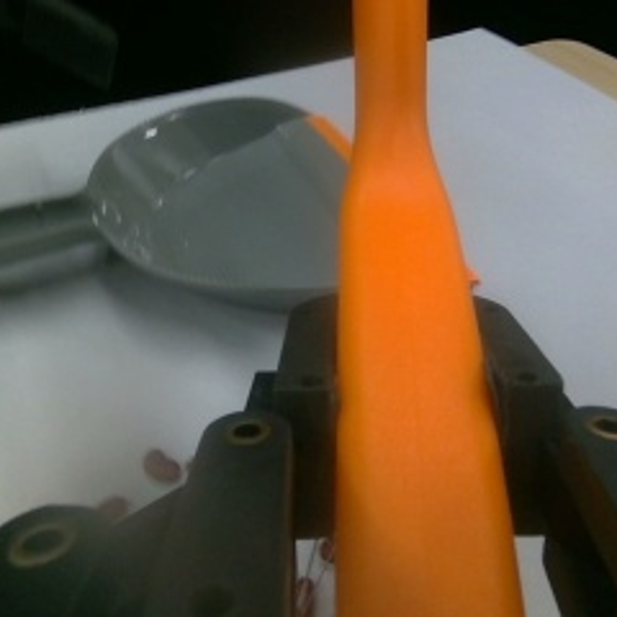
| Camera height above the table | 17.4 centimetres |
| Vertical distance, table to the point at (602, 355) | 0.0 centimetres |
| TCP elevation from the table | 8.9 centimetres |
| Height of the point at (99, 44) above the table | 8.9 centimetres |
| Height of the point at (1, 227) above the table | 3.5 centimetres |
